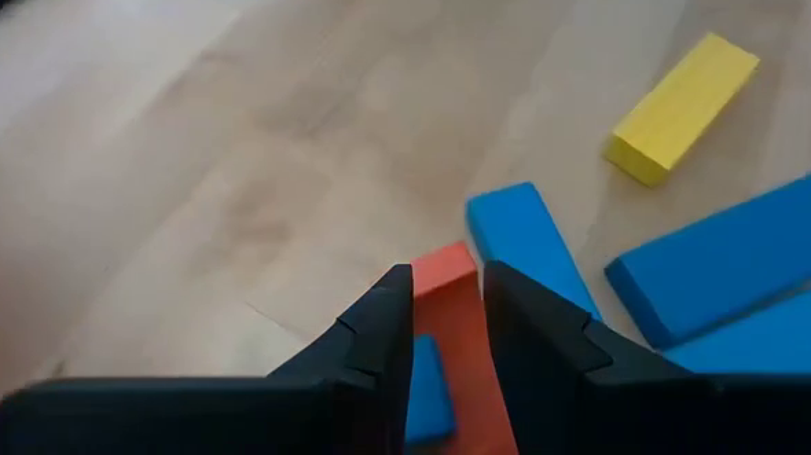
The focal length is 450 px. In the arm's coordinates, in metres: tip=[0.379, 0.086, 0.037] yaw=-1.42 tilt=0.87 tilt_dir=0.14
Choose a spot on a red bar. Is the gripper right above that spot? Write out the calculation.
Red bar: pixel (457, 337)
Going straight down, the gripper lands at: (437, 311)
Error right in the image ≈ 0.005 m
Error up in the image ≈ -0.007 m
Image right, in the arm's axes = (cos(yaw), sin(yaw)) = (cos(-1.42), sin(-1.42)) = (0.150, -0.989)
Image up, in the arm's axes = (-sin(yaw), cos(yaw)) = (0.989, 0.150)
Move = error right × image right + error up × image up = 0.005 × (0.150, -0.989) + (-0.007) × (0.989, 0.150) = (-0.006, -0.006) m
New position = tip + move = (0.379, 0.086) + (-0.006, -0.006) = (0.373, 0.080) m
Distance to move = √((-0.006)² + (-0.006)²) = 0.008 m
Lined up (within 0.02 m)? 0.008 < 0.02, so yes
